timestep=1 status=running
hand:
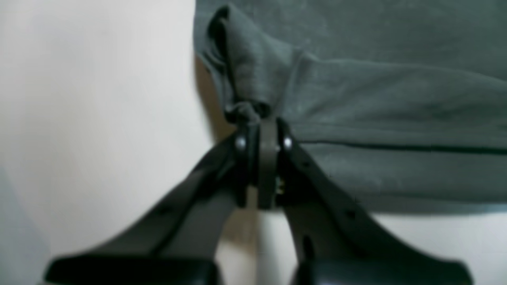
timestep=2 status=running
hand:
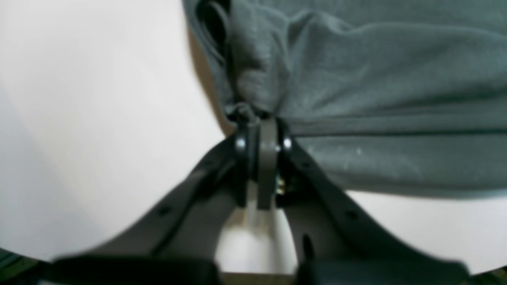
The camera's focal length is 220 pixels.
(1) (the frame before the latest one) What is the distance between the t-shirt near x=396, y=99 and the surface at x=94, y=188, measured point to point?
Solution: 21.3 cm
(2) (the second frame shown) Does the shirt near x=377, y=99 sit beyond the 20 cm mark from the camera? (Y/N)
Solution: N
